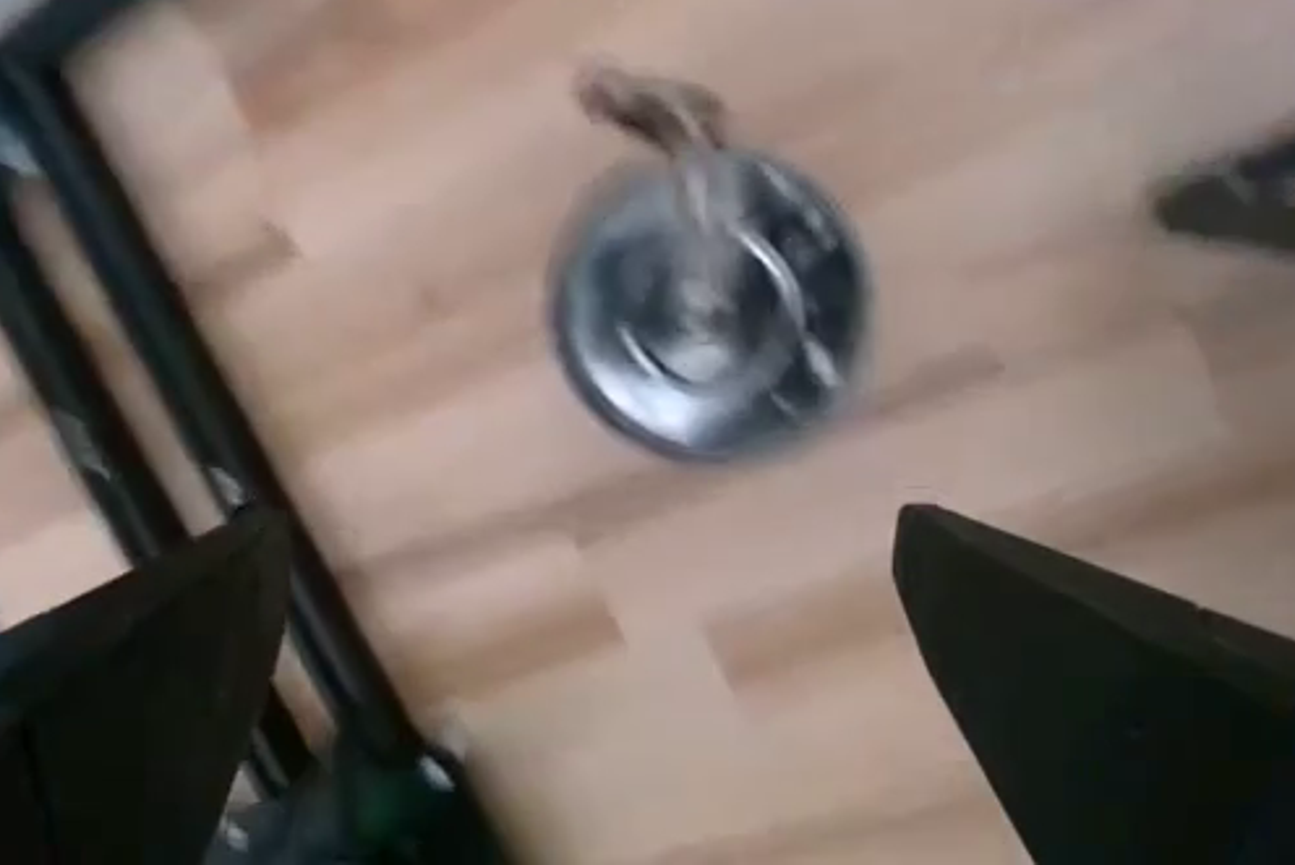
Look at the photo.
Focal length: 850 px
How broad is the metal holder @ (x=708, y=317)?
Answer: Approximately 70 mm
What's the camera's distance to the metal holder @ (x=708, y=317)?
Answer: Approximately 201 mm
